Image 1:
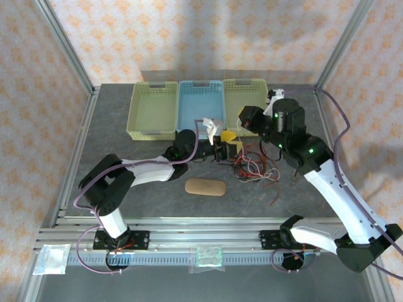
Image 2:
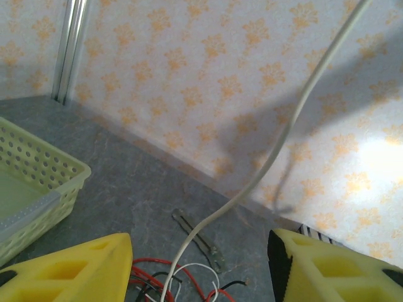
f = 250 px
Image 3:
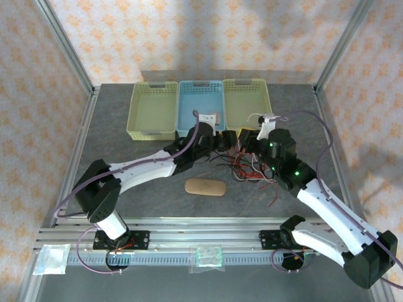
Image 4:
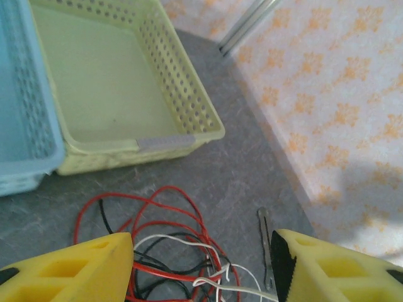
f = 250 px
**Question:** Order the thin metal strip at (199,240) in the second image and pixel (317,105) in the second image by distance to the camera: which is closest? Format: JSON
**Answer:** {"answer": "thin metal strip at (199,240) in the second image"}

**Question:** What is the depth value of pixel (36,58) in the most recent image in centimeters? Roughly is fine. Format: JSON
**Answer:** {"answer_cm": 22}

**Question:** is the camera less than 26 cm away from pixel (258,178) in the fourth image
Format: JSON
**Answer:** {"answer": false}

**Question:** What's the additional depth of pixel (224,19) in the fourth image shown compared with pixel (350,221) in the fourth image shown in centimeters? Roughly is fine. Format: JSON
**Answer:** {"answer_cm": 10}

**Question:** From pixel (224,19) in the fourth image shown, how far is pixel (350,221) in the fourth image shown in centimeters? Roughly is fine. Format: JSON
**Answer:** {"answer_cm": 57}

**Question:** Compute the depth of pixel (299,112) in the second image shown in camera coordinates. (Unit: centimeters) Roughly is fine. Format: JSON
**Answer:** {"answer_cm": 54}

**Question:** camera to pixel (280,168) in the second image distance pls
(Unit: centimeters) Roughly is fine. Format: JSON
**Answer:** {"answer_cm": 59}

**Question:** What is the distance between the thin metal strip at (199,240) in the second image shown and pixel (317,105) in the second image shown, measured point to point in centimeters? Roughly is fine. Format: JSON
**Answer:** {"answer_cm": 37}

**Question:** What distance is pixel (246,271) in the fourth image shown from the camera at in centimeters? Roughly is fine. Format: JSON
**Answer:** {"answer_cm": 36}

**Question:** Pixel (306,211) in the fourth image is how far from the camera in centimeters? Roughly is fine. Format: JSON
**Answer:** {"answer_cm": 60}

